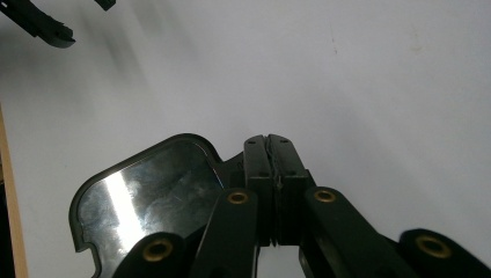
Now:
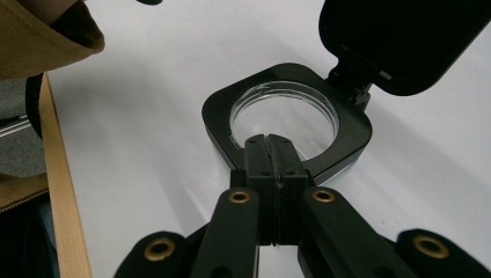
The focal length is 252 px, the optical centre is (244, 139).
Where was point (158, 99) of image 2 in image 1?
[103, 115]
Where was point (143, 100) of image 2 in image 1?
[88, 117]
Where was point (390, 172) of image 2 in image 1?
hidden
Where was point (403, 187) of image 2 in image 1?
hidden
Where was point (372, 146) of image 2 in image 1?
hidden
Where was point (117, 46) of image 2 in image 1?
hidden
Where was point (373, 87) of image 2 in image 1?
[341, 106]
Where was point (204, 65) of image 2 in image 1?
[155, 69]
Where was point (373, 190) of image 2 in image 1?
hidden
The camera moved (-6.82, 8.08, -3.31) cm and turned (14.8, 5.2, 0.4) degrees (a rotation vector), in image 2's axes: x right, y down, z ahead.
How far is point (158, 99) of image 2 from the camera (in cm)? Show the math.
Same point in image 1: (103, 115)
Lens distortion: small
Corrected for the turn = (103, 115) rotated by (-14.8, -5.2, -0.4) degrees = (70, 182)
Parallax in x = 70 - 158 = -88 px
Pixels from centre = 70 - 244 = -174 px
Depth = (focal length * move right - pixels from centre * move ahead) / parallax = (252 * (-6.82) - (-174) * (-3.31)) / (-88) = (-1718.64 - 575.94) / (-88) = -2294.58 / (-88) = 26.1 cm
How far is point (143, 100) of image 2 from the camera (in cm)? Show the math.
Same point in image 1: (88, 117)
Lens distortion: small
Corrected for the turn = (88, 117) rotated by (-14.8, -5.2, -0.4) degrees = (52, 185)
Parallax in x = 52 - 143 = -91 px
Pixels from centre = 52 - 244 = -192 px
Depth = (focal length * move right - pixels from centre * move ahead) / parallax = (252 * (-6.82) - (-192) * (-3.31)) / (-91) = (-1718.64 - 635.52) / (-91) = -2354.16 / (-91) = 25.9 cm
